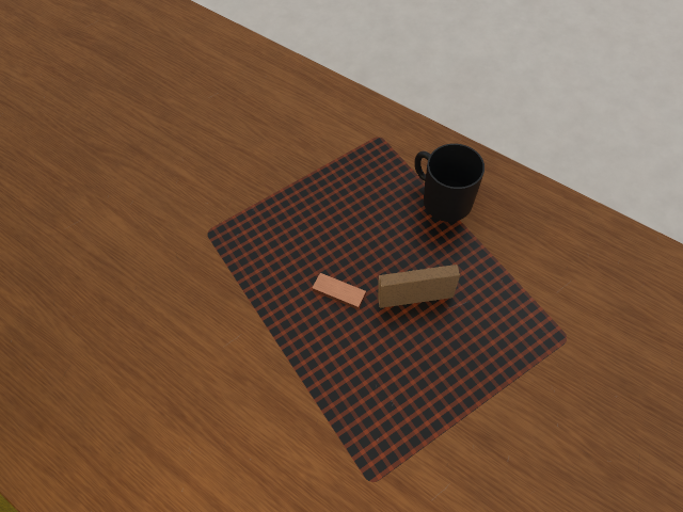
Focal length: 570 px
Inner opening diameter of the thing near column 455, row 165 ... 7.6cm
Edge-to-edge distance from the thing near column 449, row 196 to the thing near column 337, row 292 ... 16.7cm
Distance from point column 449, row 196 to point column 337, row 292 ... 21.0cm
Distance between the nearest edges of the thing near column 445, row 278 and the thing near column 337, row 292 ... 1.8cm
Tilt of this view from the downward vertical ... 29°
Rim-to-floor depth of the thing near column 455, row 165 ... 8.4cm
